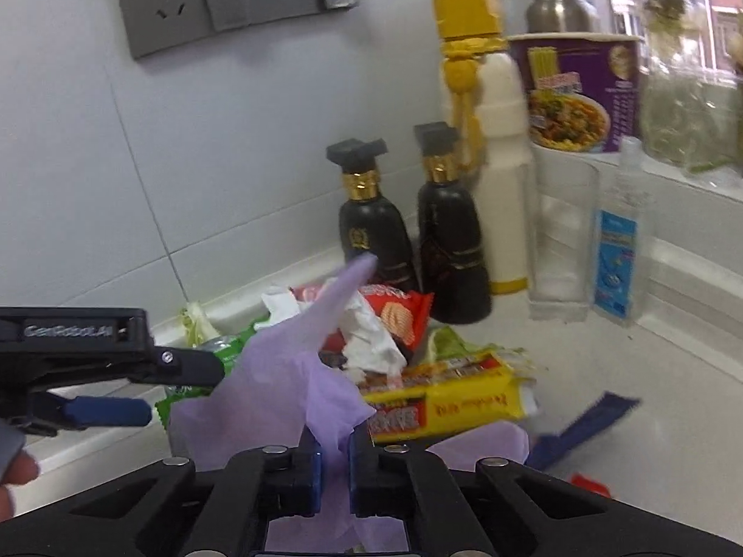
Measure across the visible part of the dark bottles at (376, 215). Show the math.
Real size ≈ 4.5 cm
Edge pixels: (339, 225), (399, 210)
Size in the image = sqrt((399 - 339)^2 + (225 - 210)^2) = 62 px
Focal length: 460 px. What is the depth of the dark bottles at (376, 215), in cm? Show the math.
Distance = focal length * real size / size in the image = 460 * 4.5 / 62 = 33.4 cm
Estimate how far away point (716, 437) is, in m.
0.200
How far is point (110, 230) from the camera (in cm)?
28.6
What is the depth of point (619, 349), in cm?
28.6
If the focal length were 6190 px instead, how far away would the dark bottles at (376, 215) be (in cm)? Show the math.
Distance = focal length * real size / size in the image = 6190 * 4.5 / 62 = 449.3 cm
